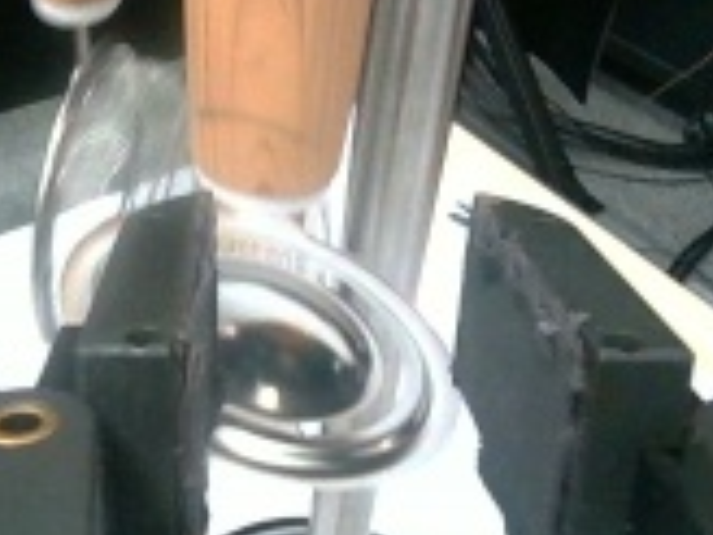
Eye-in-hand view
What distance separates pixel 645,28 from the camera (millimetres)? 1639mm
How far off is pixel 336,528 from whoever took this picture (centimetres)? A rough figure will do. 27cm
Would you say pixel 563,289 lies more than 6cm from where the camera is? yes
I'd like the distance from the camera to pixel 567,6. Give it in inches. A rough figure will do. 60in
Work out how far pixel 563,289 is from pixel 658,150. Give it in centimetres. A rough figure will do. 169cm
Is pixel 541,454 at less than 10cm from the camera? yes
